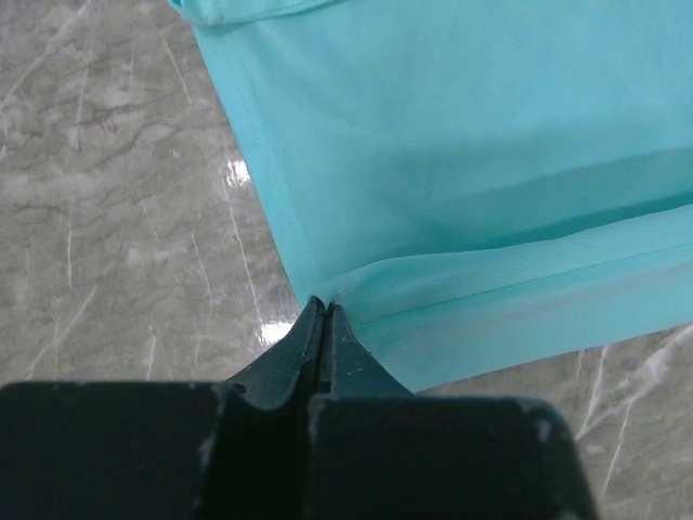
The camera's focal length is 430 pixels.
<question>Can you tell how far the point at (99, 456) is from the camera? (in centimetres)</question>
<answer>3.1 centimetres</answer>
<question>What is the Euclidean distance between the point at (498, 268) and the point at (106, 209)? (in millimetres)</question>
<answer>193 millimetres</answer>
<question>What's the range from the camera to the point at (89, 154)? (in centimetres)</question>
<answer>20.9 centimetres</answer>
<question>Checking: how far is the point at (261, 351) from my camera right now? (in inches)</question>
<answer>8.9 inches</answer>
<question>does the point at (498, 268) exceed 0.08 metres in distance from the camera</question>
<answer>yes</answer>
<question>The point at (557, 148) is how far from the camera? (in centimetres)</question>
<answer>19.7 centimetres</answer>
